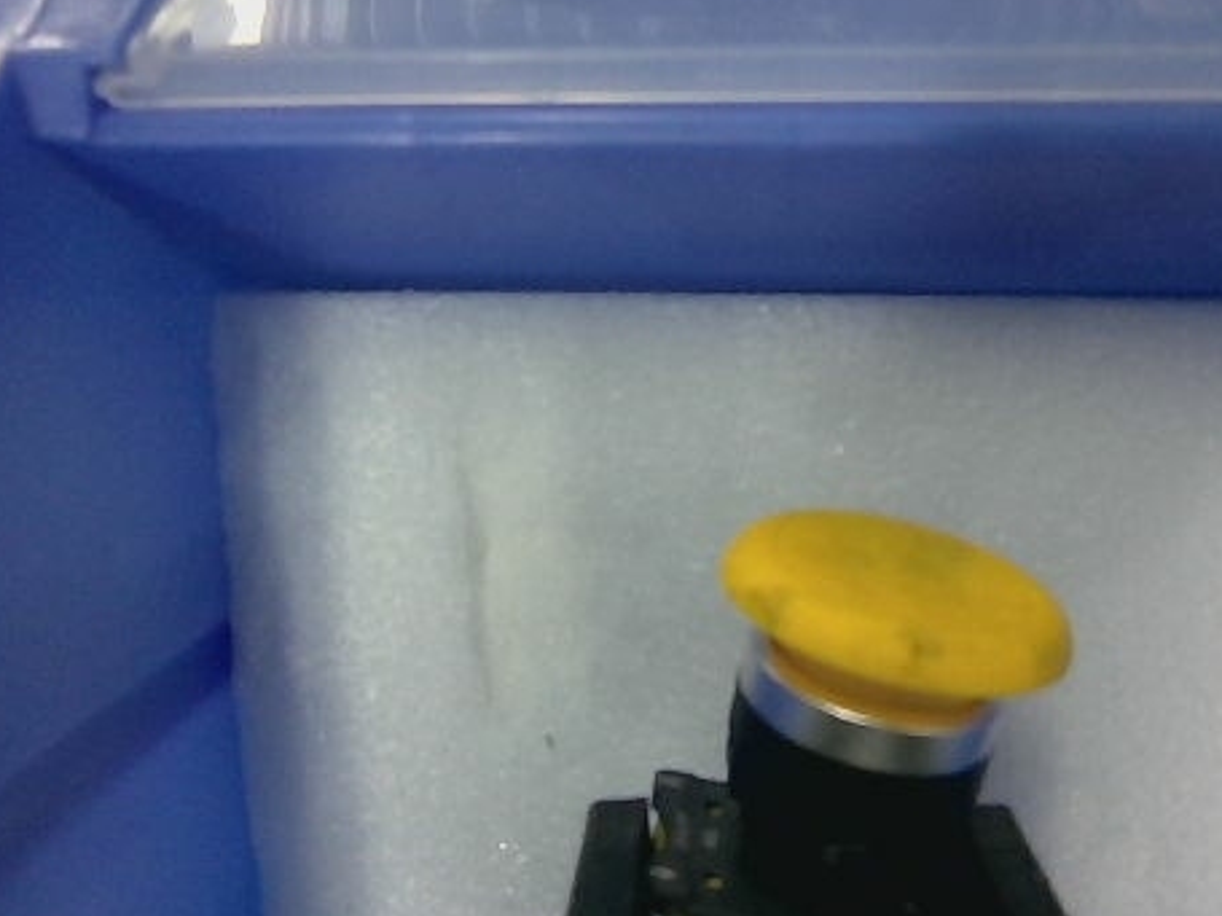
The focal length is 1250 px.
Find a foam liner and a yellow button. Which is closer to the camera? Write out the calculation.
Foam liner: pixel (492, 495), depth ~ 18.7 cm
Yellow button: pixel (893, 619), depth ~ 13.3 cm
Compare the depths: 13.3 < 18.7
Closer: yellow button
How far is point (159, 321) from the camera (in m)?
0.171
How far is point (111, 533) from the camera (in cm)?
16.2
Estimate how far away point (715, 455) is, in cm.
18.4
